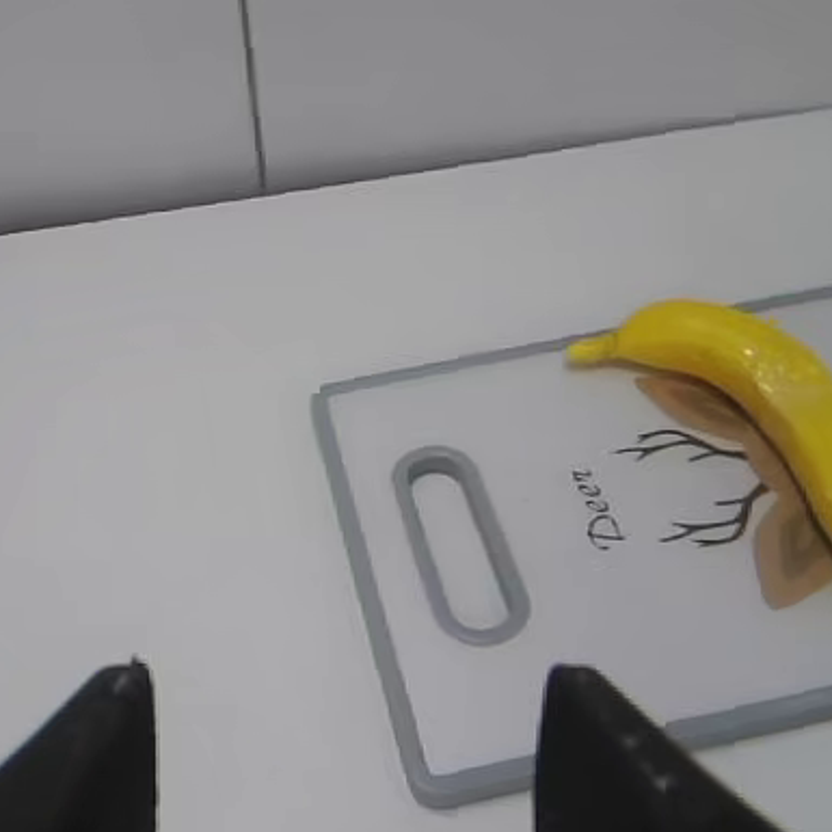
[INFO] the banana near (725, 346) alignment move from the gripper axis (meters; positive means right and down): [0.181, 0.049]
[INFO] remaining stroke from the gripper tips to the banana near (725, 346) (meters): 0.384
